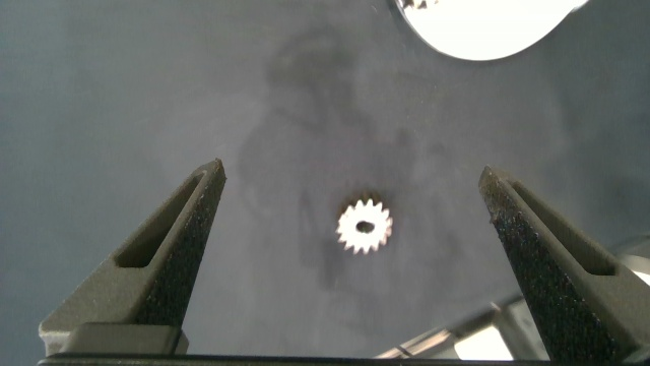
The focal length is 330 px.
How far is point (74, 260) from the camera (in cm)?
27.0
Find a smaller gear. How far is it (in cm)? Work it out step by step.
Position in the image: (364, 230)
Opposite edges: (338, 226), (391, 226)
Apparent span = 391 − 338 = 53 px
Physical span ≈ 4.0 cm
Depth = focal length × physical span / apparent span = 330 × 4.0 / 53 = 24.9 cm
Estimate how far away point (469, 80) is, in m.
0.24
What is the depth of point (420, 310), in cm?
31.0
